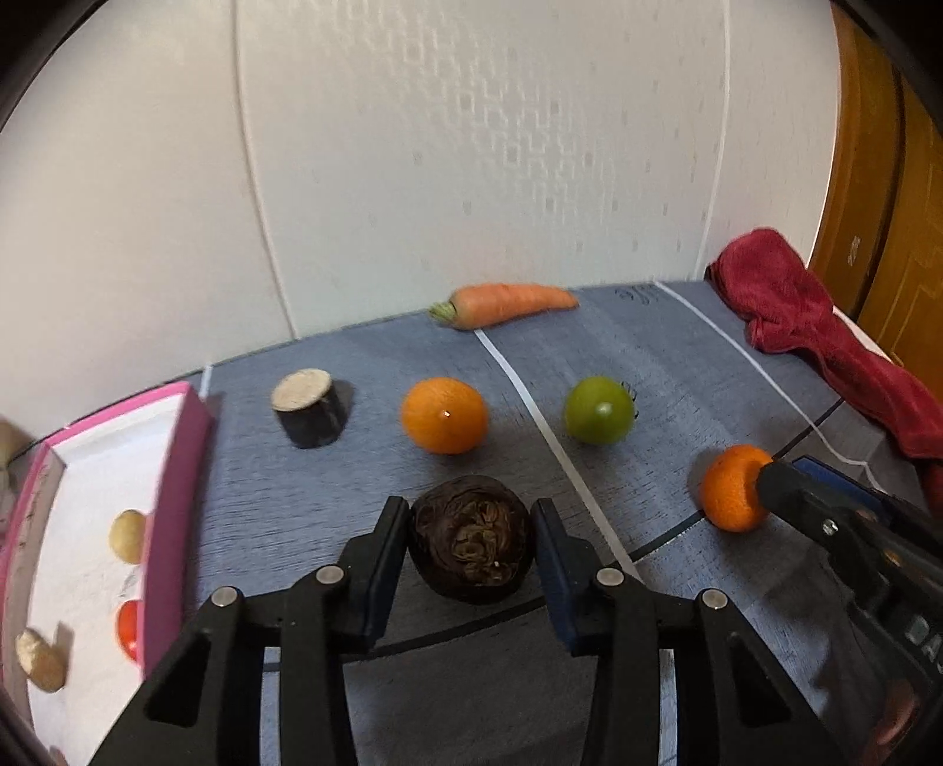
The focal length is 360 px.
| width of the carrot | 2.7cm |
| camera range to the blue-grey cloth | 20.3cm |
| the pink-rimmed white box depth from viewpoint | 13.4cm |
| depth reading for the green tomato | 15.2cm |
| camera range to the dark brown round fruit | 10.0cm |
